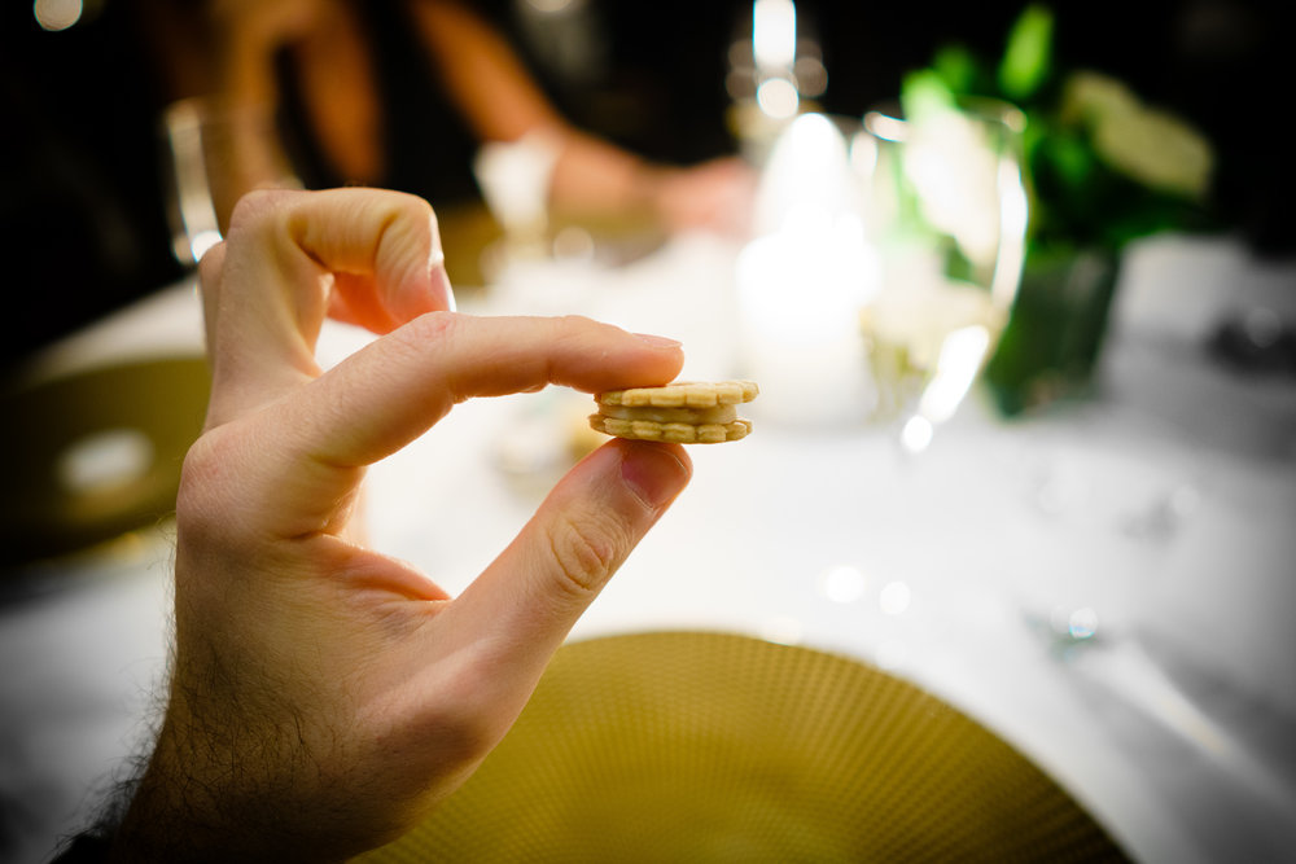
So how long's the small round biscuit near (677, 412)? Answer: 41 mm
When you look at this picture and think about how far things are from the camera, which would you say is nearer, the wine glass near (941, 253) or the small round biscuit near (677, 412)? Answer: The small round biscuit
